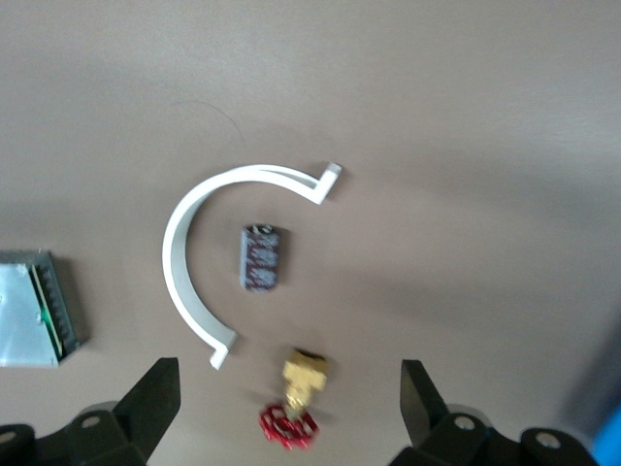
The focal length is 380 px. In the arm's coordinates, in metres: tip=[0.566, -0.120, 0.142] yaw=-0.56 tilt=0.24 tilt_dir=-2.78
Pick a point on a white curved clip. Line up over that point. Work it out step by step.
White curved clip: at (186, 282)
Going straight down, the gripper lands at: (327, 264)
Offset right in the picture ≈ -0.121 m
Offset up in the picture ≈ -0.019 m
Picture right, in the arm's axes = (cos(yaw), sin(yaw)) = (cos(-0.56), sin(-0.56)) = (0.847, -0.531)
Picture up, in the arm's axes = (-sin(yaw), cos(yaw)) = (0.531, 0.847)
Move = offset right × picture right + offset up × picture up = -0.121 × (0.847, -0.531) + (-0.019) × (0.531, 0.847) = (-0.113, 0.048) m
New position = tip + move = (0.566, -0.120) + (-0.113, 0.048) = (0.453, -0.072) m
Distance to move = √((-0.113)² + 0.048²) = 0.123 m
Lined up to begin with (within 0.02 m)? 0.123 ≥ 0.02, so no
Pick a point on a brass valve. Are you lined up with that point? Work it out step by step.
Brass valve: at (296, 403)
Going straight down, the gripper lands at: (327, 264)
Offset right in the picture ≈ -0.024 m
Offset up in the picture ≈ -0.116 m
Picture right, in the arm's axes = (cos(yaw), sin(yaw)) = (cos(-0.56), sin(-0.56)) = (0.847, -0.531)
Picture up, in the arm's axes = (-sin(yaw), cos(yaw)) = (0.531, 0.847)
Move = offset right × picture right + offset up × picture up = -0.024 × (0.847, -0.531) + (-0.116) × (0.531, 0.847) = (-0.082, -0.086) m
New position = tip + move = (0.566, -0.120) + (-0.082, -0.086) = (0.484, -0.206) m
Distance to move = √((-0.082)² + (-0.086)²) = 0.119 m
Lined up (within 0.02 m)? 0.119 ≥ 0.02, so no
